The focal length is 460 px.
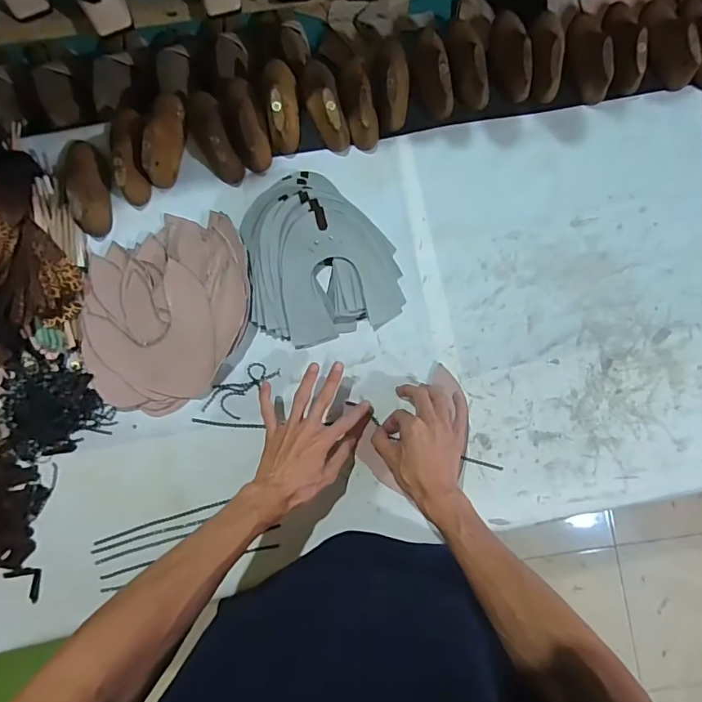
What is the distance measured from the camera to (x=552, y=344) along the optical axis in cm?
63.4

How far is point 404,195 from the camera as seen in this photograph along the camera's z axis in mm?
676

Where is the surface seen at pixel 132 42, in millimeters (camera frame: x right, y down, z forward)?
(-382, -541, 852)

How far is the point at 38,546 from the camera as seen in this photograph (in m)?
0.620

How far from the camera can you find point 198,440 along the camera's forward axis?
25.05 inches

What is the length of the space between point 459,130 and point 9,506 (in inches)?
31.88

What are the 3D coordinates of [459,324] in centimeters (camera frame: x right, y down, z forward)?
(15.5, -3.6, 64.7)

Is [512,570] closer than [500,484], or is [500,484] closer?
[512,570]

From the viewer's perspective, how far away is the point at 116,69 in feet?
2.546

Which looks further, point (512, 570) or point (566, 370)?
point (566, 370)

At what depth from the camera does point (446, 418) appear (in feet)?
1.862

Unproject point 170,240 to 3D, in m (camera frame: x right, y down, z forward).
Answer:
(-0.252, -0.154, 0.669)

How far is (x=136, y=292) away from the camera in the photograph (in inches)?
25.16

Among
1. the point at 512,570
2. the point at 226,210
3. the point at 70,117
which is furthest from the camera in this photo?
the point at 70,117

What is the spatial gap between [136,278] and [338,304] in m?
0.275

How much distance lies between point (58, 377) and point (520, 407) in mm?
629

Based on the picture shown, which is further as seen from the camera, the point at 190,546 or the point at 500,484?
the point at 500,484

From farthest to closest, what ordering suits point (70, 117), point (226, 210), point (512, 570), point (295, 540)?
1. point (70, 117)
2. point (226, 210)
3. point (295, 540)
4. point (512, 570)

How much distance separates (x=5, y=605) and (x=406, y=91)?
0.873 metres

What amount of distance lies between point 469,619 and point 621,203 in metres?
0.606

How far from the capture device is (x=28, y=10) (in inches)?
23.17

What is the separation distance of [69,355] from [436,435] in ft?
1.671

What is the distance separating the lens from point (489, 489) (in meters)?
0.610
